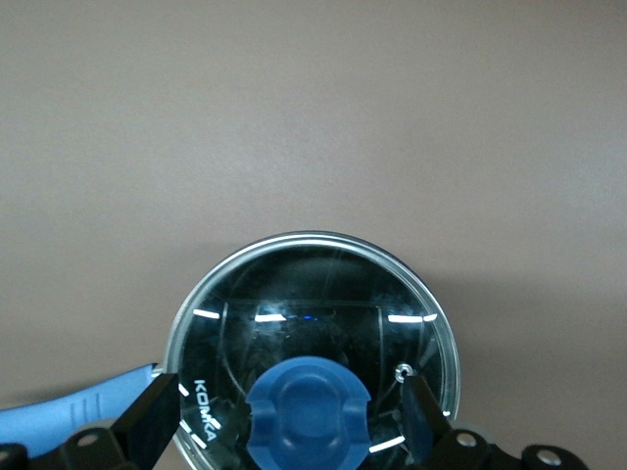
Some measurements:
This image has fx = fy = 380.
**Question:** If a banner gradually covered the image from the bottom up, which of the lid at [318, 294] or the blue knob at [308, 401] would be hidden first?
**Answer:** The blue knob

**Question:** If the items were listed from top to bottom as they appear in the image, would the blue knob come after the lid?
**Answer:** Yes

